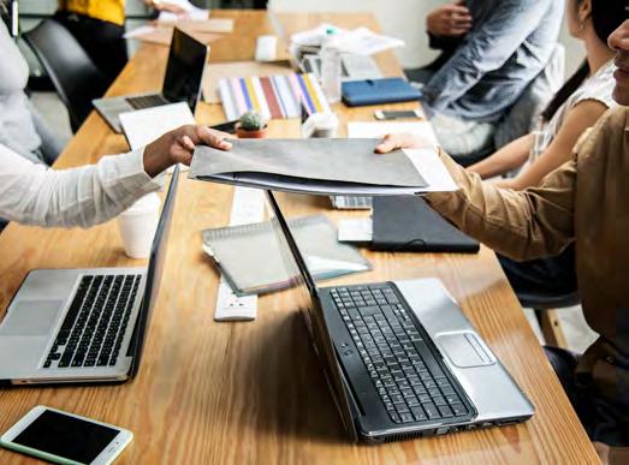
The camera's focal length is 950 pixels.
The length of the silver laptop at <402, 356> is about 0.43 m.
Checking the laptop keyboard at <397, 355> against the blue folder at <378, 91>, the farther from the camera turns out to be the blue folder.
